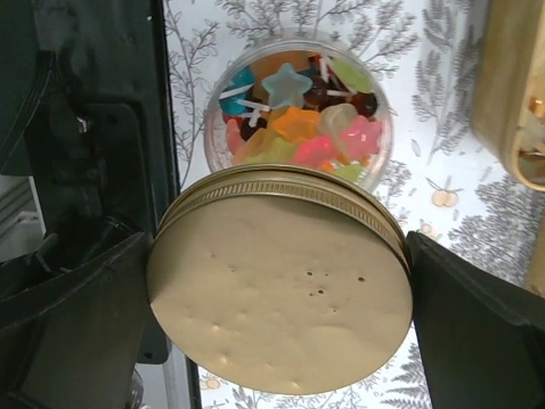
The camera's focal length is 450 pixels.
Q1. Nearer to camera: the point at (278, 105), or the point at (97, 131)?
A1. the point at (278, 105)

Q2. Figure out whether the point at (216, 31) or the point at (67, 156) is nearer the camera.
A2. The point at (216, 31), it seems.

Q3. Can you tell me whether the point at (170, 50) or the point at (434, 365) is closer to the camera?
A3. The point at (434, 365) sits closer.

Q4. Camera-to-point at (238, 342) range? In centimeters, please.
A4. 13.8 centimeters from the camera.

